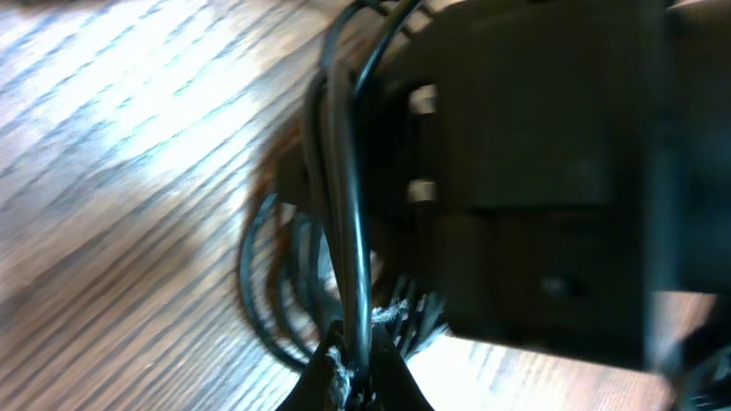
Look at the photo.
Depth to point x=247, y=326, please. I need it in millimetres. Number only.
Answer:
136
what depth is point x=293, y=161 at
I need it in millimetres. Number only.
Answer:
136
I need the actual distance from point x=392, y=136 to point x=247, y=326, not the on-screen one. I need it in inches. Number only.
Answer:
3
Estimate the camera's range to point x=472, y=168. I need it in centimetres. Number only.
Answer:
8
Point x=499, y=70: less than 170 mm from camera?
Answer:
Yes.
